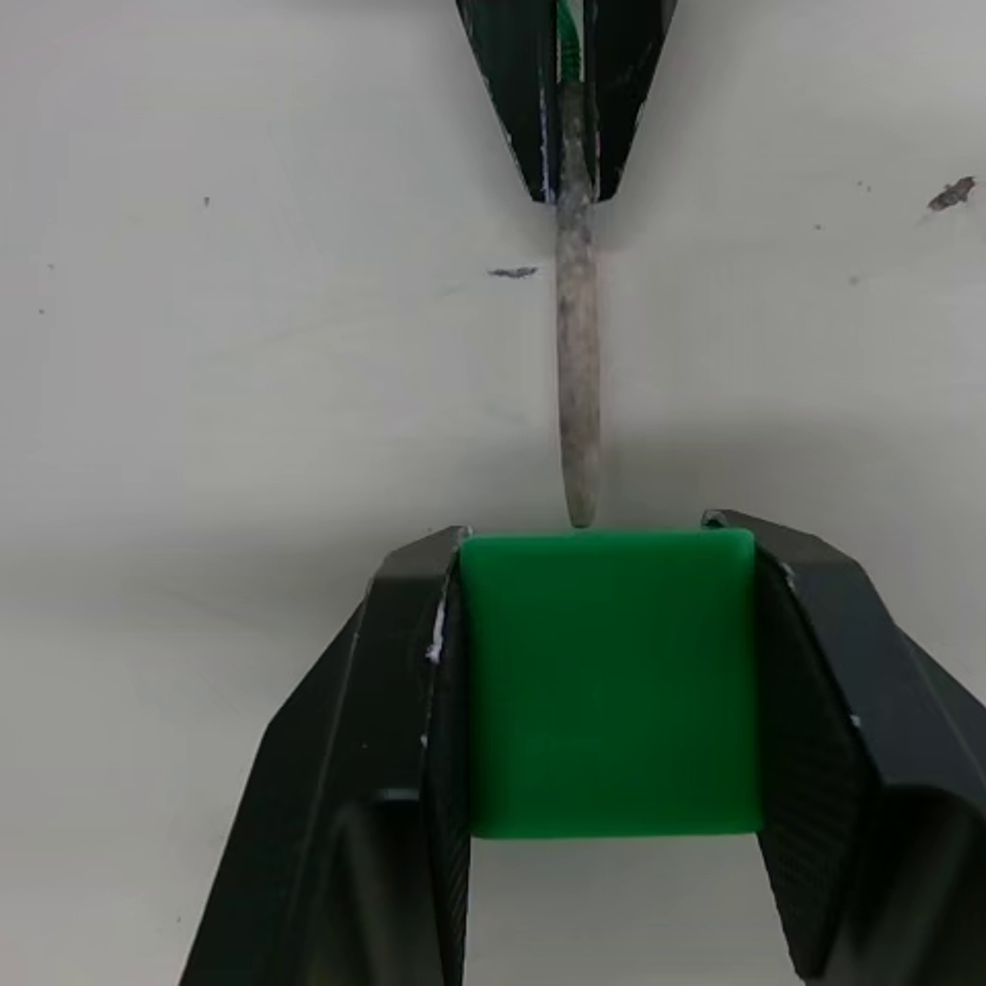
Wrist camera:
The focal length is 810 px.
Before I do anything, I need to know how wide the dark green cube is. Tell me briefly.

27 mm, roughly.

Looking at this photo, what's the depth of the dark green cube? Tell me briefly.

Somewhere near 77 mm.

